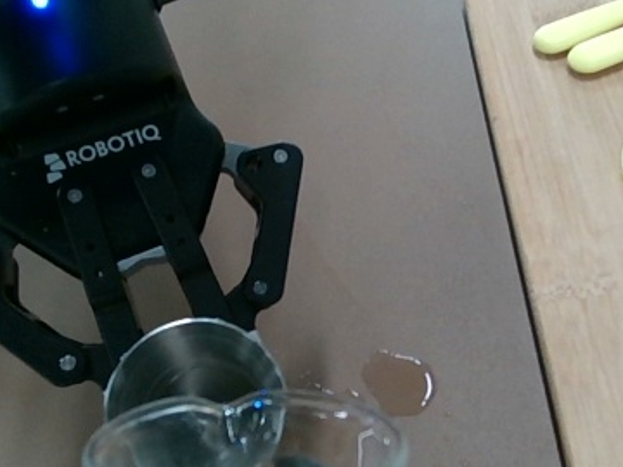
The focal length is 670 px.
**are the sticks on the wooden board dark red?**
no, they're pale yellow

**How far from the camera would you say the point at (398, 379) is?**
roughly 307 mm

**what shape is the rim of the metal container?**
round

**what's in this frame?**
A black Robotiq gripper holds a metal cup next to a clear glass container, with some spilled liquid on a brown surface and a wooden board with pale yellow objects at the right.

